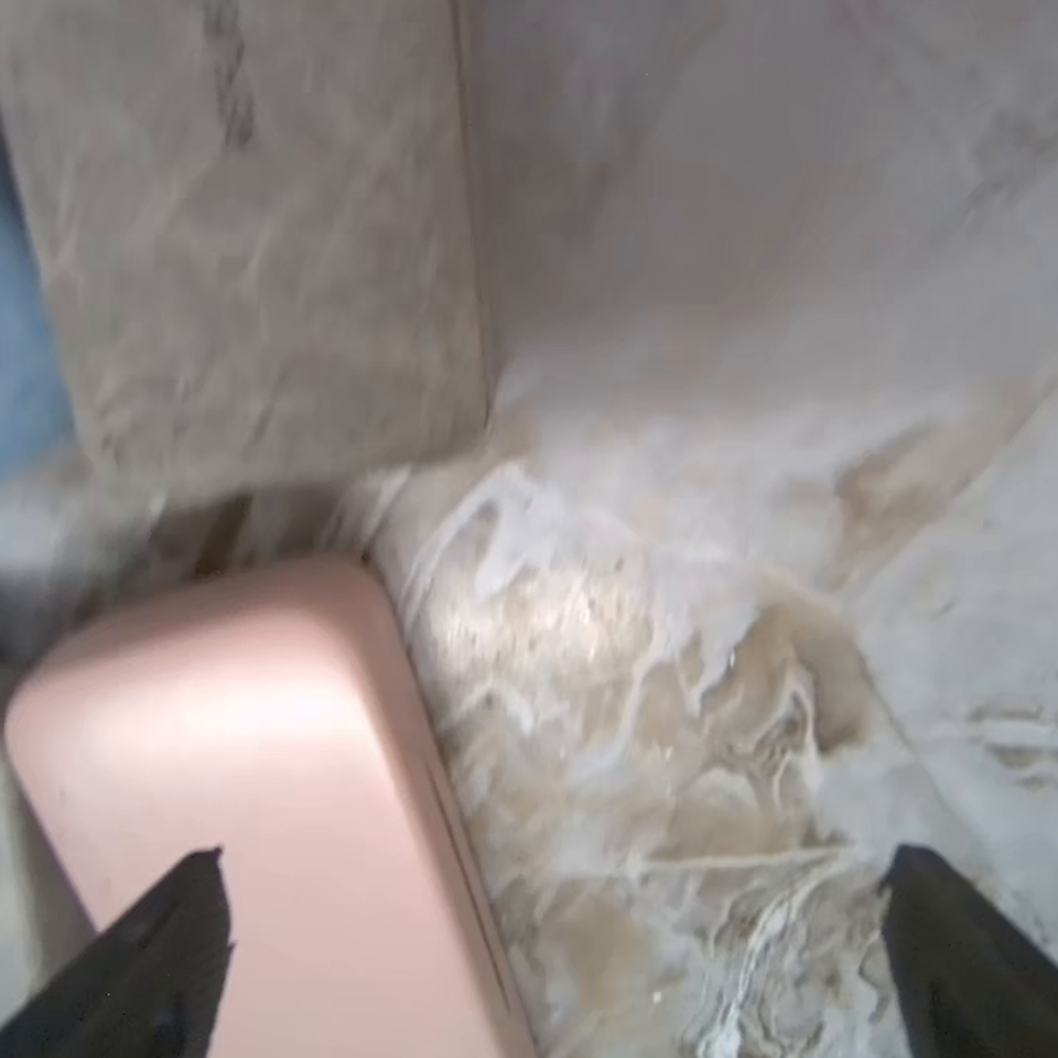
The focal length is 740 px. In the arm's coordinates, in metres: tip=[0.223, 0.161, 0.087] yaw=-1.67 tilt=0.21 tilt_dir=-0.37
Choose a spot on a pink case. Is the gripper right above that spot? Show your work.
Pink case: pixel (254, 817)
Where the gripper would land: (548, 614)
Gap right in the image ≈ -0.056 m
Gap up in the image ≈ -0.022 m
Image right, in the arm's axes = (cos(yaw), sin(yaw)) = (cos(-1.67), sin(-1.67)) = (-0.099, -0.995)
Image up, in the arm's axes = (-sin(yaw), cos(yaw)) = (0.995, -0.099)
Move = gap right · image right + gap up · image up = -0.056 · (-0.099, -0.995) + (-0.022) · (0.995, -0.099) = (-0.016, 0.058) m
Goal = tip + move = (0.223, 0.161) + (-0.016, 0.058) = (0.207, 0.219) m
Length of the move = √((-0.016)² + 0.058²) = 0.060 m
Lined up (within 0.02 m)? 0.060 ≥ 0.02, so no
